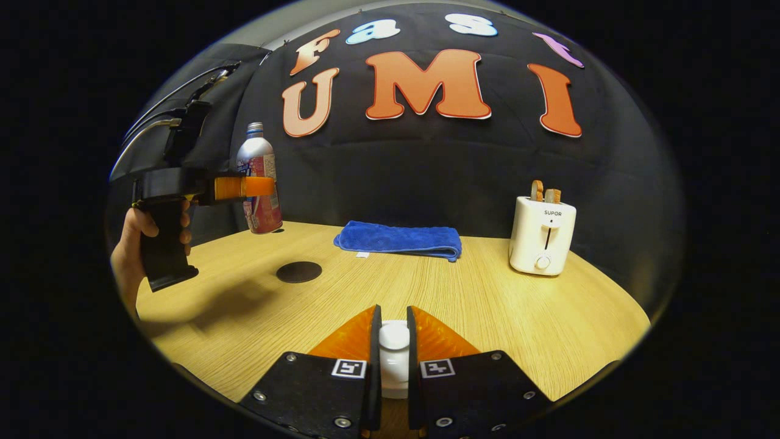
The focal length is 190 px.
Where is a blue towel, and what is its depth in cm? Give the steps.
Pixel: (364, 236)
Edges: (341, 232), (461, 245)
Apparent size = √((461 − 341)² + (245 − 232)²) = 121 px
Real size ≈ 32.1 cm
Distance = focal length × real size ÷ apparent size = 190 × 32.1 ÷ 121 = 50.4 cm
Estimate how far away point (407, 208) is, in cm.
58.5
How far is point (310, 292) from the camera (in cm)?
28.7
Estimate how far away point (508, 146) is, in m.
0.412
